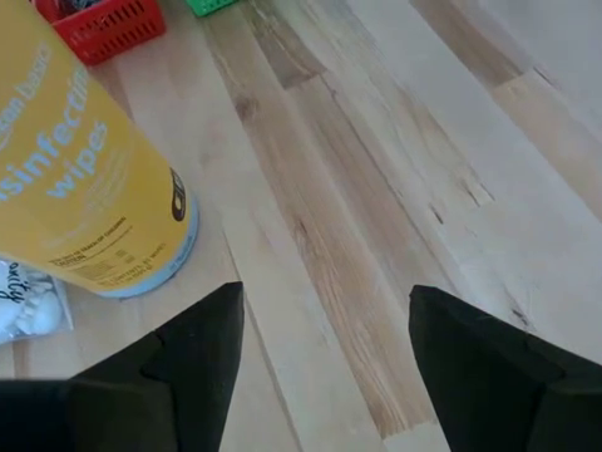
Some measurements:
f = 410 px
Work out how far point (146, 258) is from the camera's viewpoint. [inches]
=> 10.1 inches.
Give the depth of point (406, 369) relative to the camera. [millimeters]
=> Roughly 238 millimeters.
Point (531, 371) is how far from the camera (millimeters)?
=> Close to 63 millimeters.
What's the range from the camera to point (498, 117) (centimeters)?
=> Roughly 29.4 centimeters.
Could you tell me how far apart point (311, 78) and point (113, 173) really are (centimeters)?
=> Approximately 19.7 centimeters.
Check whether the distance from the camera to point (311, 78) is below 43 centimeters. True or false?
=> true
